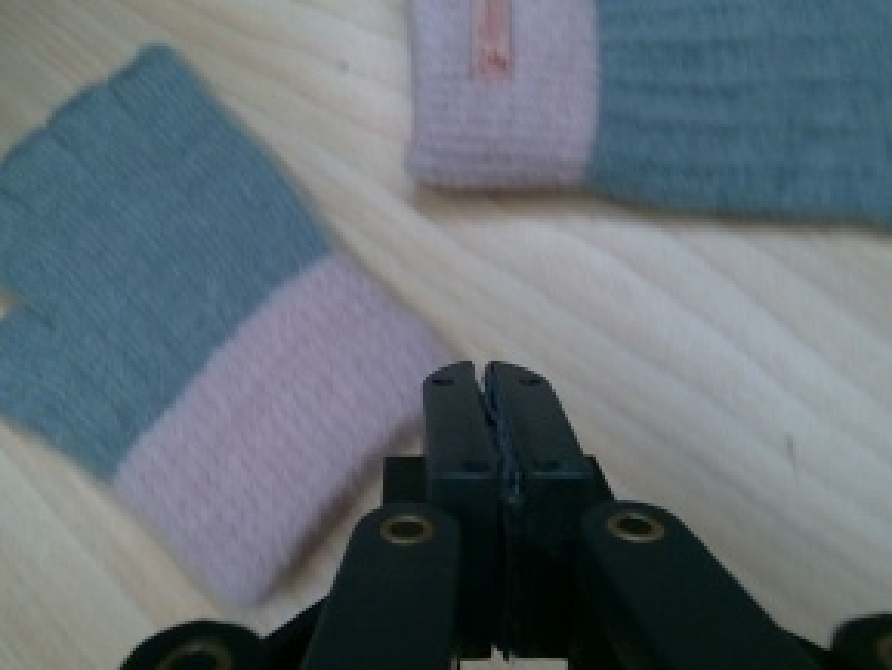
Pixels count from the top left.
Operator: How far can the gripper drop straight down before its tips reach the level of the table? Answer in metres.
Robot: 0.061 m
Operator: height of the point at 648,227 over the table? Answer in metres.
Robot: 0.000 m
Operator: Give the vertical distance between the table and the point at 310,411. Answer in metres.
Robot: 0.016 m
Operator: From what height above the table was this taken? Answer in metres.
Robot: 0.172 m
